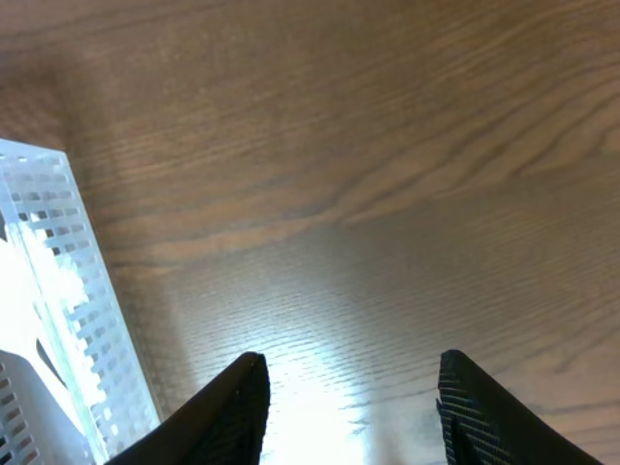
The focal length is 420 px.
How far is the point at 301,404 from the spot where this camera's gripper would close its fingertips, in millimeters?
301

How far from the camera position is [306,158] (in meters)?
0.34

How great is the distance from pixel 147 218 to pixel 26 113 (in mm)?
126

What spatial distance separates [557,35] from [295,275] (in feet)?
0.94

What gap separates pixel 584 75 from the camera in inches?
12.47

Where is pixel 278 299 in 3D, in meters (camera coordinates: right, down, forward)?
(-0.026, 0.056, 0.360)

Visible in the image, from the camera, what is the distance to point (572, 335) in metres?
0.35

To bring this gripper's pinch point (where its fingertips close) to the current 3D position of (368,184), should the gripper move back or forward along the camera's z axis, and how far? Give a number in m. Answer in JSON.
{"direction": "forward", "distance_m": 0.247}

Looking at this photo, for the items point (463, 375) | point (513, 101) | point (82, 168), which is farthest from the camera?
point (82, 168)

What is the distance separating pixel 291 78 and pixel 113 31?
14.4cm

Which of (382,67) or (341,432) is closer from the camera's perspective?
(382,67)

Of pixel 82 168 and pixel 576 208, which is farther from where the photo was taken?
pixel 82 168

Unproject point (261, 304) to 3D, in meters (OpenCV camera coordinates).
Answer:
(-0.040, 0.061, 0.361)

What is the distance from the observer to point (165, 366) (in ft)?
1.23

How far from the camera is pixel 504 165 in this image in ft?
1.09

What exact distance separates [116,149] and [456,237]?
0.29 metres

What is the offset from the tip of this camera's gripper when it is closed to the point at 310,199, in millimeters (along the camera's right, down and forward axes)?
(-7, -61, 252)

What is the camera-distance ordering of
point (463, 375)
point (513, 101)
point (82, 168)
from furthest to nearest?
point (82, 168)
point (513, 101)
point (463, 375)

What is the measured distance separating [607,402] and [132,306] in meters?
0.43

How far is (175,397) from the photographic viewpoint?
37.8 cm

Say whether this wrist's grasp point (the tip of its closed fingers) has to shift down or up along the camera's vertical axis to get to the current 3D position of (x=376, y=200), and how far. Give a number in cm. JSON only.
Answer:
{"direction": "up", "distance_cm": 6.0}

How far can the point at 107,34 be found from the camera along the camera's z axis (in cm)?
34.1

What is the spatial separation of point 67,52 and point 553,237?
42.2 centimetres

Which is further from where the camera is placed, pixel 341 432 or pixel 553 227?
pixel 341 432

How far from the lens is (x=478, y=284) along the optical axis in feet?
1.13

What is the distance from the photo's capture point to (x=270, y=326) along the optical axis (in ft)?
1.19

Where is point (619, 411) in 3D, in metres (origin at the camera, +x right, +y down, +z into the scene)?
(0.278, 0.161, 0.352)
